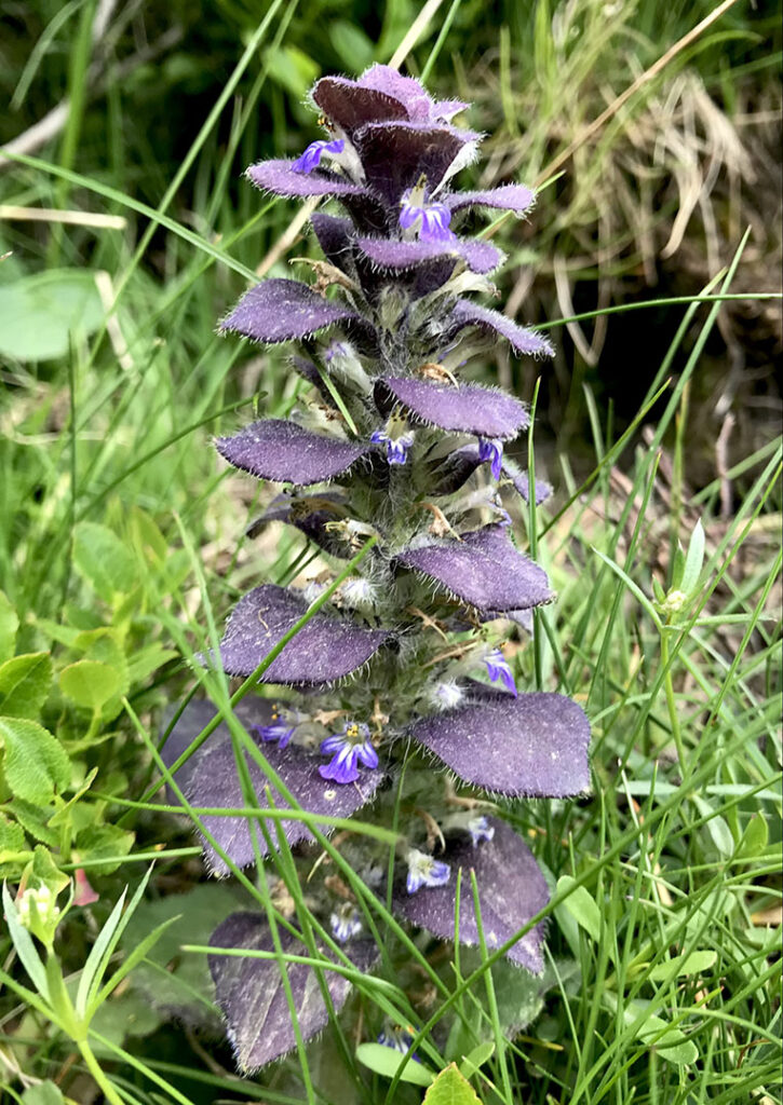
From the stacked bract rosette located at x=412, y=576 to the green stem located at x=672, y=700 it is 4cm.
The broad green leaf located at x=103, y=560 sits 25cm from the camera.
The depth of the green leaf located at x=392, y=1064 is 18cm.
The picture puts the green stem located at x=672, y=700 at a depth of 21cm.
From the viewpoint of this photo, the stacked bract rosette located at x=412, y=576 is 21cm away.
